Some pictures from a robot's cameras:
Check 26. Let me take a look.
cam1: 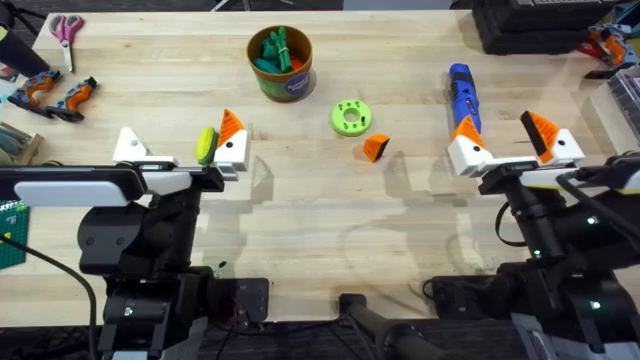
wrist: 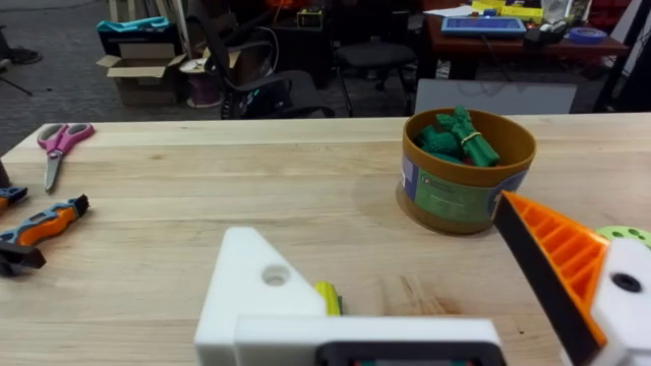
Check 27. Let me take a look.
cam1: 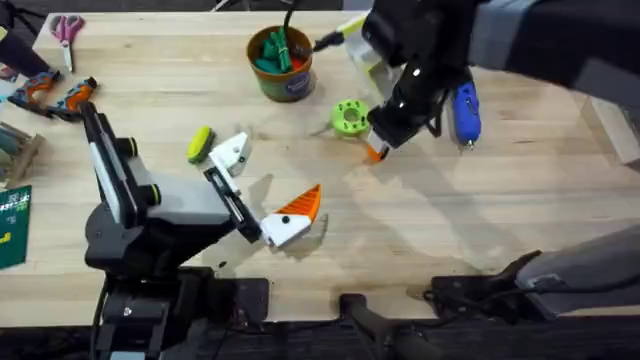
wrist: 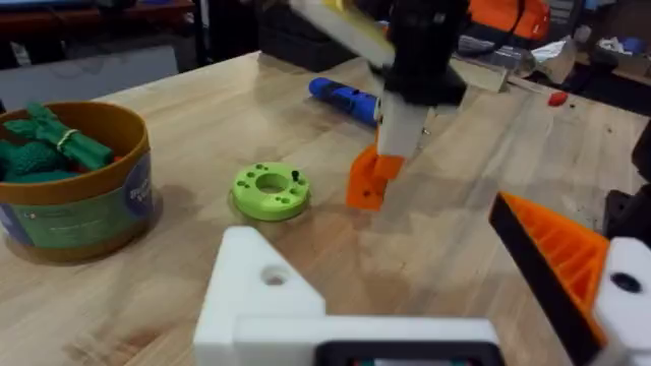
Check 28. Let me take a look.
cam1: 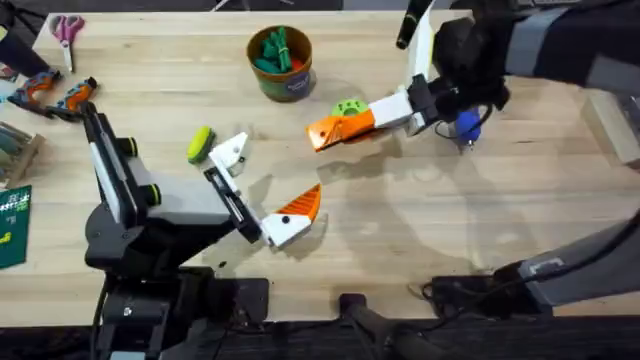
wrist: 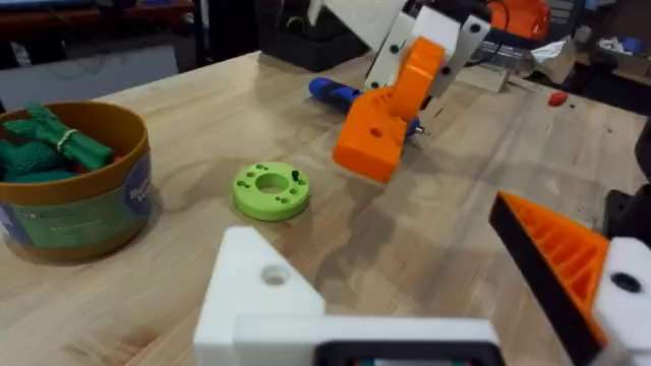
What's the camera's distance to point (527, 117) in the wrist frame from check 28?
0.708 metres
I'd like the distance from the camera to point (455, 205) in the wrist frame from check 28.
0.465 metres
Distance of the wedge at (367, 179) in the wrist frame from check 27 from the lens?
0.384 metres
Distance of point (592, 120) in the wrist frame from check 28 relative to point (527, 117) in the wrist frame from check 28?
0.141 metres
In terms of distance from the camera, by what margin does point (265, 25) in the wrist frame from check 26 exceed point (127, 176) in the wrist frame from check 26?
2.462 metres
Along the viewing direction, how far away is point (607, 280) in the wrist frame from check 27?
0.110 metres
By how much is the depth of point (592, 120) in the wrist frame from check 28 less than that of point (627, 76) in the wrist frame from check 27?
0.579 metres
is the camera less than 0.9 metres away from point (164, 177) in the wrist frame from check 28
yes
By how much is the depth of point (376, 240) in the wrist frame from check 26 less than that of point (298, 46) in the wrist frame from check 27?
0.337 metres
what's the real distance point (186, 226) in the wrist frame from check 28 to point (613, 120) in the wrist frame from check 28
0.825 metres
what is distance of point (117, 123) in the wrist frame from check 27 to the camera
0.364 metres
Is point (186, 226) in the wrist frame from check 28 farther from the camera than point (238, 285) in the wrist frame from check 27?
yes
